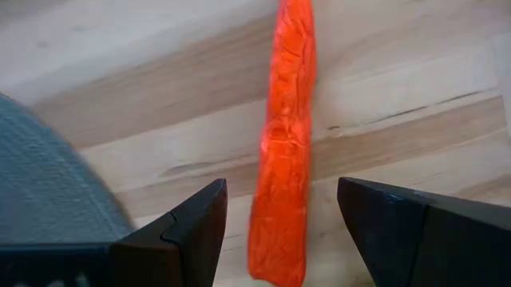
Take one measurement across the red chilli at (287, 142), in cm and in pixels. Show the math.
Physical size ≈ 2.2 cm
Edge pixels: (260, 141), (310, 144)
Apparent size = √((310 − 260)² + (144 − 141)²) = 50 px
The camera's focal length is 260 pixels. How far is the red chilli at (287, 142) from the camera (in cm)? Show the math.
Depth = focal length × physical size ÷ apparent size = 260 × 2.2 ÷ 50 = 11.4 cm
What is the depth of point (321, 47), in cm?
12.0
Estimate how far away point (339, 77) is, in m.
0.121
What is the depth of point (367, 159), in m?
0.124
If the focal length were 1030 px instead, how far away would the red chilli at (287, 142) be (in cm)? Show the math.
Depth = focal length × physical size ÷ apparent size = 1030 × 2.2 ÷ 50 = 45.3 cm
